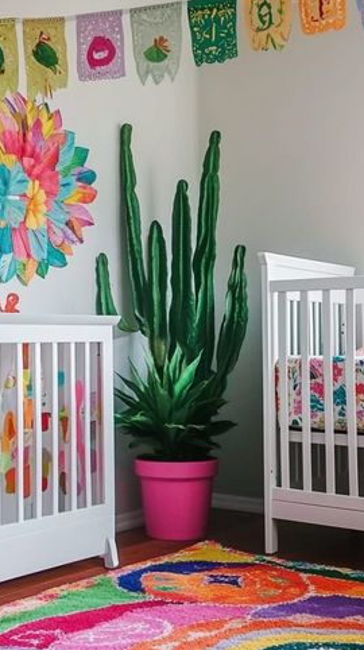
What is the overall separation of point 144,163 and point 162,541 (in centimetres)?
137

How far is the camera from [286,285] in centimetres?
260

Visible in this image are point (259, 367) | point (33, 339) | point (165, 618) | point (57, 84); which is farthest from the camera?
point (259, 367)

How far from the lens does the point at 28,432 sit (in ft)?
7.98

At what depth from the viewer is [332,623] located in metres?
1.90

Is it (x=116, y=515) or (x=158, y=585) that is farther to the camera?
(x=116, y=515)

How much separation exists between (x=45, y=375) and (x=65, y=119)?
87cm

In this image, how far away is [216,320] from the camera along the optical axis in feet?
11.7

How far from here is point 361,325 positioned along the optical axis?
10.5 feet

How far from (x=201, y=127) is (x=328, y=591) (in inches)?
80.4

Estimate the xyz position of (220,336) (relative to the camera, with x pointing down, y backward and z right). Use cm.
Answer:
(4, -305, 13)

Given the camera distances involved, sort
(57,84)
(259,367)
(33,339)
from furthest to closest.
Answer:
(259,367)
(57,84)
(33,339)

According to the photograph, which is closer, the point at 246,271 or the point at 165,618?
the point at 165,618

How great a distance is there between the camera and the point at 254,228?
3454 millimetres

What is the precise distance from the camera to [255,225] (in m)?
3.45

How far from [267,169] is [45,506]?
1.61 m

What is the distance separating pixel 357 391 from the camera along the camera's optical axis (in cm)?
251

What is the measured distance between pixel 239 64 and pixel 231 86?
0.09m

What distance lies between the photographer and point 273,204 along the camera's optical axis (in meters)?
3.41

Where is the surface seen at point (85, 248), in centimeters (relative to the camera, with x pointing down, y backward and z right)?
(-26, -300, -33)

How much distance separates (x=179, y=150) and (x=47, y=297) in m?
0.96

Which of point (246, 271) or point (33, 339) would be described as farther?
point (246, 271)

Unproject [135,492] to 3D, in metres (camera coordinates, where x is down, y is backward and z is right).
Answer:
(0.60, -3.17, -0.17)
